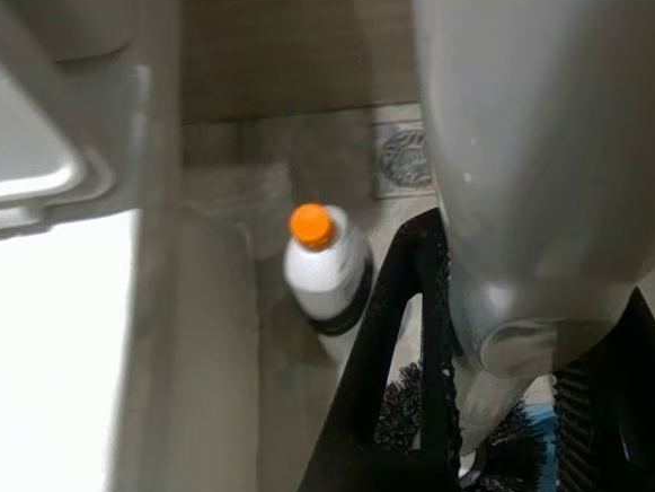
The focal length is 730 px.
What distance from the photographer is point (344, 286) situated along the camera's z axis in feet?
1.904

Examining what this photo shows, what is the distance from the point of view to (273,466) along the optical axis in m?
0.742

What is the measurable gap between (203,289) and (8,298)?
10.18 inches

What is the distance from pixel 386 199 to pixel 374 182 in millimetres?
26

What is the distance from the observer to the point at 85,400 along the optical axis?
367 millimetres

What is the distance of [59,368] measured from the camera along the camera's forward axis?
374mm

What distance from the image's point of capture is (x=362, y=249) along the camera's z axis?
60.5cm

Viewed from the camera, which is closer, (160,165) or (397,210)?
(160,165)

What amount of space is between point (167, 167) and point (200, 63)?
396mm

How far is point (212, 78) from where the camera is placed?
0.836 m

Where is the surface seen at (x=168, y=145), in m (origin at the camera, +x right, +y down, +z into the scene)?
(-0.093, -0.061, 0.455)

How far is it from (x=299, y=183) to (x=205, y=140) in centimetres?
13.4

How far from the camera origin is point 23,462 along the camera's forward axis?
14.13 inches

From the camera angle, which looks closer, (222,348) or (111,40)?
(111,40)

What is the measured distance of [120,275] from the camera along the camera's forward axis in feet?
1.278

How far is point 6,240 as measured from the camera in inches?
15.86

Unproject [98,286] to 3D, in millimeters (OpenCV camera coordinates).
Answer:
(-114, 20, 388)

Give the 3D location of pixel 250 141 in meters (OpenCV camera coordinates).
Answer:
(-0.088, -0.126, 0.903)

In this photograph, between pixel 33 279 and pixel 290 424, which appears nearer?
pixel 33 279

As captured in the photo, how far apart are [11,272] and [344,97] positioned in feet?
1.763

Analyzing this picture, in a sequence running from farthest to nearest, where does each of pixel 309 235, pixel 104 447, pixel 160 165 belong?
1. pixel 309 235
2. pixel 160 165
3. pixel 104 447

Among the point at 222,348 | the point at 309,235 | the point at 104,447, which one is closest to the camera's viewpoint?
the point at 104,447

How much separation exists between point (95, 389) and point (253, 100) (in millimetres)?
565
